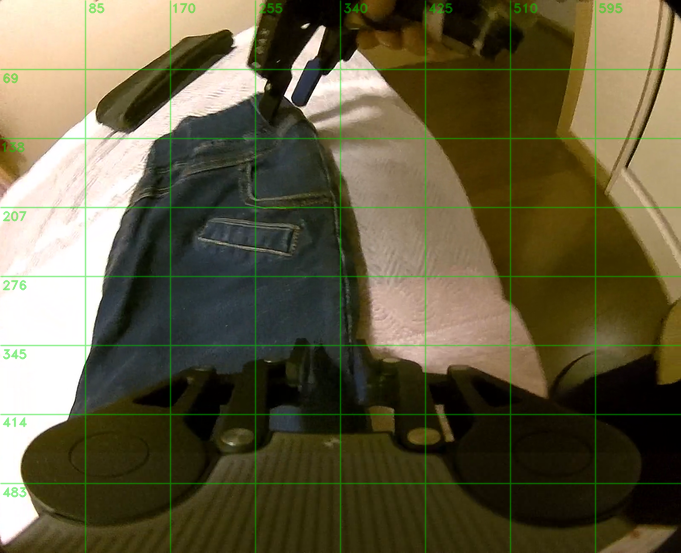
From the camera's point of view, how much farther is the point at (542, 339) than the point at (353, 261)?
Around 58.2 cm

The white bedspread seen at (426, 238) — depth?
Around 19.7 cm

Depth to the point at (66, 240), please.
Around 35.7 cm

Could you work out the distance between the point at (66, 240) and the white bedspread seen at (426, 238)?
Around 50.4 cm

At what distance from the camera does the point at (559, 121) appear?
Around 101.9 cm

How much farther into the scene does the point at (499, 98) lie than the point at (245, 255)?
Around 102.8 cm

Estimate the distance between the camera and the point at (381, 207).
Around 21.6 cm

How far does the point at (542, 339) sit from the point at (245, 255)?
Around 89.5 cm

